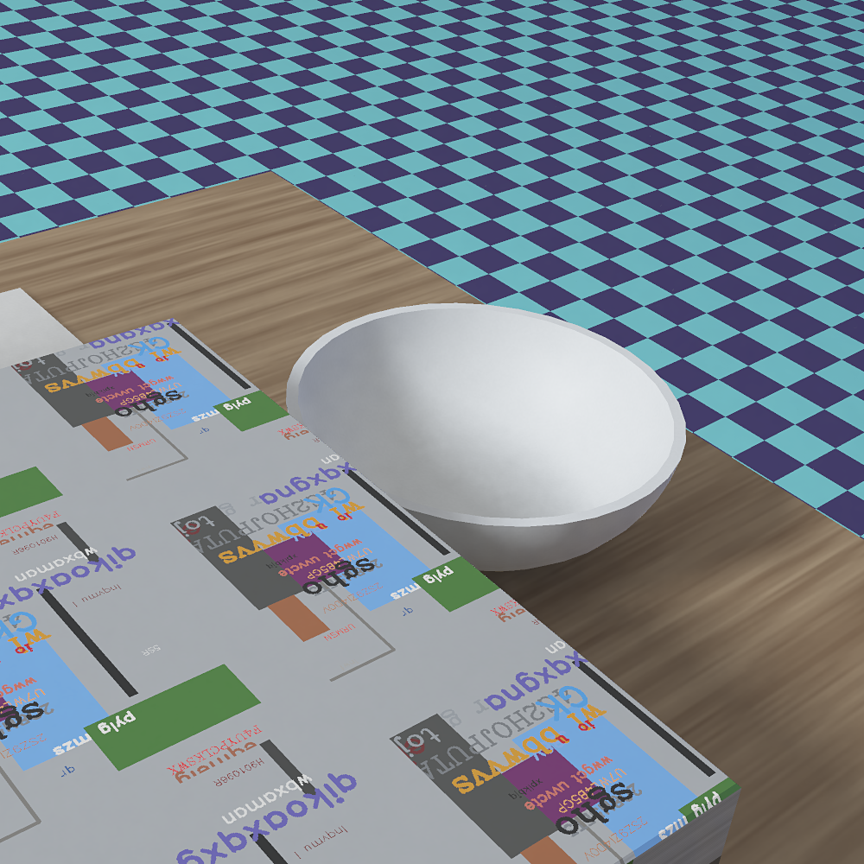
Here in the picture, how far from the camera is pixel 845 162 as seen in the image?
8.058 ft

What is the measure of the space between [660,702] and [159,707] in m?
0.135

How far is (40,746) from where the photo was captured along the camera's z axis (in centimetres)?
24.9

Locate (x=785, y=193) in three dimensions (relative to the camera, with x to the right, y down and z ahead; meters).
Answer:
(0.546, -0.369, 2.332)

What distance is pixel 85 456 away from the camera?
31.6cm

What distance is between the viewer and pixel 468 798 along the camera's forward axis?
24.8 cm

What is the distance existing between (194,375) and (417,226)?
1796 millimetres

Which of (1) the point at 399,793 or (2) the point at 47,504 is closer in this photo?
(1) the point at 399,793

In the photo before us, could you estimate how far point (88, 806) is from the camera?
0.239 metres

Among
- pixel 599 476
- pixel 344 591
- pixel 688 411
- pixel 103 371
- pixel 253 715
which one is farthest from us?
pixel 688 411

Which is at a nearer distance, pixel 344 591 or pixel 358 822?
pixel 358 822

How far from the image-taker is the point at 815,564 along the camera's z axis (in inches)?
15.62

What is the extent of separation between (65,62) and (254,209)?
2.102 m

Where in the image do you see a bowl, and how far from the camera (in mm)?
[494, 426], 424 mm

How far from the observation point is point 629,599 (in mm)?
378

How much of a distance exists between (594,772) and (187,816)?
6.8 centimetres

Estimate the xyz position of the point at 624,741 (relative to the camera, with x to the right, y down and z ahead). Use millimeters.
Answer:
(33, 54, 262)

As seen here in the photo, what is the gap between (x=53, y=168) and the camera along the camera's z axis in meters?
2.167
